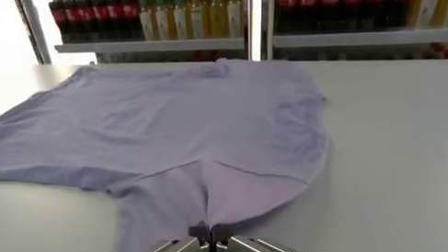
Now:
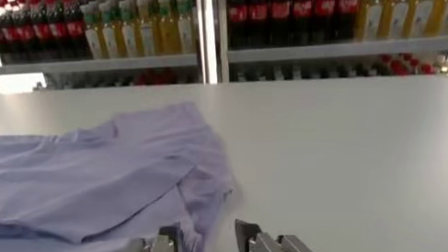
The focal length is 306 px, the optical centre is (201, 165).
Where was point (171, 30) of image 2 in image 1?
[220, 15]
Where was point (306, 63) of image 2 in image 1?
[353, 51]
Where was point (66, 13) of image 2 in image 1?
out of view
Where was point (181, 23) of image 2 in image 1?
[231, 7]
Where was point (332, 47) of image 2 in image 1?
[381, 34]
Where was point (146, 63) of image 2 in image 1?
[194, 45]
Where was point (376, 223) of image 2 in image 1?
[408, 179]
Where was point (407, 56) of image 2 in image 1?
out of view
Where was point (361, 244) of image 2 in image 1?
[392, 193]
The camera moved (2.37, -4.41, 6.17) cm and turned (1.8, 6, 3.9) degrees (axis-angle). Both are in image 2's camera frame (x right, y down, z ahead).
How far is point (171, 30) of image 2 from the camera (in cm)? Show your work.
In image 1: (220, 15)
Lens distortion: small
Corrected for the turn = (220, 15) rotated by (-1.8, -6, -3.9) degrees = (178, 27)
Shift in x = 178 − 171 = 7 px, too small to triangulate
Depth by eye ≈ 109.8 cm
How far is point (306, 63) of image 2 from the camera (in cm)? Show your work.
In image 1: (353, 51)
Lens distortion: small
Corrected for the turn = (353, 51) rotated by (-1.8, -6, -3.9) degrees = (306, 58)
Shift in y = 58 − 63 = -5 px, too small to triangulate
Depth by eye ≈ 125.3 cm
